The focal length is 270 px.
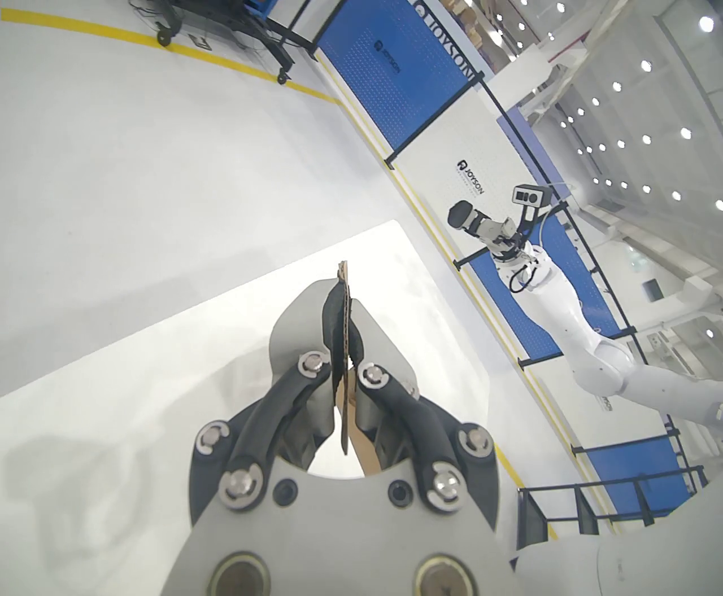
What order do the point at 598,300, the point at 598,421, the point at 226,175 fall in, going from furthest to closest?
the point at 598,421 → the point at 598,300 → the point at 226,175

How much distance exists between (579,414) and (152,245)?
169.20 inches

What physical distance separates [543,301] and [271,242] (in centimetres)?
108.9

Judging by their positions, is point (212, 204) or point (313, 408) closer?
point (313, 408)

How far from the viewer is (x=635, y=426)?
269.7 centimetres

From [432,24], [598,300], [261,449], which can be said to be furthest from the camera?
[598,300]

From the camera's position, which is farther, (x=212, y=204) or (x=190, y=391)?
(x=212, y=204)

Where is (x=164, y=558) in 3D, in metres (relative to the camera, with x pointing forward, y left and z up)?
(0.184, 0.136, -0.192)

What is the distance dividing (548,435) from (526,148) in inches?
116.35

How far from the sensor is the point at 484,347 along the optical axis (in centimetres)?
271.1

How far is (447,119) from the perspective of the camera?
2642mm

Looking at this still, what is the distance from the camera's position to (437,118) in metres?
2.679

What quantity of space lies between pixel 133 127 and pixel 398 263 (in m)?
1.206

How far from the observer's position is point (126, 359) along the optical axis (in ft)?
0.729

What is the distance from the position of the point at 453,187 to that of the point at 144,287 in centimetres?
296.8

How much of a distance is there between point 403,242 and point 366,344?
2.355 ft

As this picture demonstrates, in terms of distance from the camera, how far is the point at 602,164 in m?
4.704

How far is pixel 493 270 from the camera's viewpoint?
302.9 centimetres

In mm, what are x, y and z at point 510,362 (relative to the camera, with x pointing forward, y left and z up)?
(3042, -1896, -682)

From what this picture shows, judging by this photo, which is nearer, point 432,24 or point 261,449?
point 261,449

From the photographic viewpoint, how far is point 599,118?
4.439 metres

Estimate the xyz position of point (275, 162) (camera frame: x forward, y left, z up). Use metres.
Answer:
(1.588, 0.418, 0.836)

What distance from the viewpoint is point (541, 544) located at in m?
0.539
